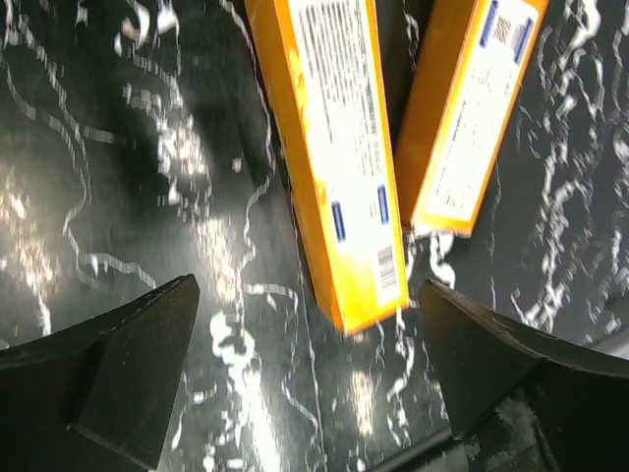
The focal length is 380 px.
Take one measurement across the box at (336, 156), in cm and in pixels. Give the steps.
Real size ≈ 5.5 cm
Endpoints: (288, 169), (389, 144)
Size in the image = √((389 − 288)² + (169 − 144)²) = 104 px
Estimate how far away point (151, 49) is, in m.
0.17
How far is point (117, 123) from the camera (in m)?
0.18
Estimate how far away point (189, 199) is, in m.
0.20
